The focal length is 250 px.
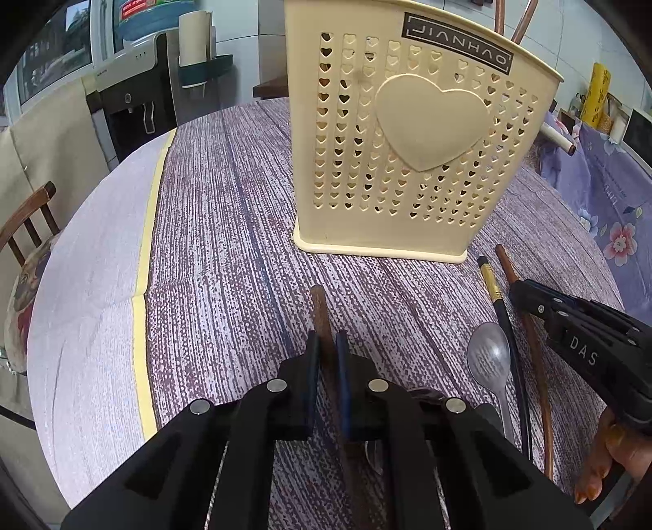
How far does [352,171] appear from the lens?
0.120 meters

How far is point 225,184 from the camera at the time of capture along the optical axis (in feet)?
0.699

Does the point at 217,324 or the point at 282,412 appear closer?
the point at 282,412

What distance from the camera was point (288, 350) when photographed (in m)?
0.126

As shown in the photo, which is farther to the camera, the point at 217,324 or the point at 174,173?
the point at 174,173

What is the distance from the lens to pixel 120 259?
0.153 meters

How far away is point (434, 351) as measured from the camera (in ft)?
0.421

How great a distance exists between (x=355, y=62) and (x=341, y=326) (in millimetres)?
129

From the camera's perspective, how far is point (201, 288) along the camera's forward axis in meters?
0.144

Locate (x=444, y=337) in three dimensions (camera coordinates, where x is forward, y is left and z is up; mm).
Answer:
(134, -70, -38)

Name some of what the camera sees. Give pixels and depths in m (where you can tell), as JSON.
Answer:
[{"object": "spoon", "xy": [489, 359], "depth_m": 0.112}, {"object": "brown chopstick", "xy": [320, 310], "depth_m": 0.140}, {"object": "cream perforated utensil holder", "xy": [420, 163], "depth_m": 0.110}, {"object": "water dispenser", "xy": [135, 106]}, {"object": "wooden chair", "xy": [28, 206]}, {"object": "gold band", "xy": [495, 294]}]

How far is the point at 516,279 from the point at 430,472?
0.590ft

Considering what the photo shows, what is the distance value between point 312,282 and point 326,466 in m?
0.104

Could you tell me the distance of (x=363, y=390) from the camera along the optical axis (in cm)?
7.8

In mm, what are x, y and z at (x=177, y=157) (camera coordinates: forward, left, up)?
(252, 190, 149)

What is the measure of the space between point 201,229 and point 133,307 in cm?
8.0

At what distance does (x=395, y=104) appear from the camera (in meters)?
0.086

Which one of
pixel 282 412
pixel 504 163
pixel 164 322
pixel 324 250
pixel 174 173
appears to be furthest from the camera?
pixel 174 173
